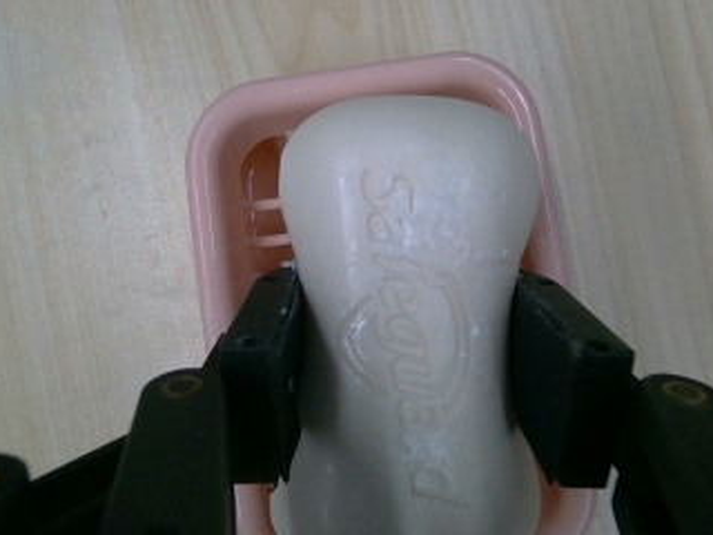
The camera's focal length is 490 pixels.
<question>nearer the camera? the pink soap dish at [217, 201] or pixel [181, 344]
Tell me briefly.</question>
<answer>The pink soap dish at [217, 201], it seems.</answer>
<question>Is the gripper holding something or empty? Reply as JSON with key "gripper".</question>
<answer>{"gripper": "holding something"}</answer>
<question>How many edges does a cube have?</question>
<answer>A cube has twelve edges.</answer>
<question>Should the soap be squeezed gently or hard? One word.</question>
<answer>Gently</answer>
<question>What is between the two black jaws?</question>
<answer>It is a white bar of soap.</answer>
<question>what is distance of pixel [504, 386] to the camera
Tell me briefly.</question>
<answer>The camera is 7.6 cm from pixel [504, 386].</answer>
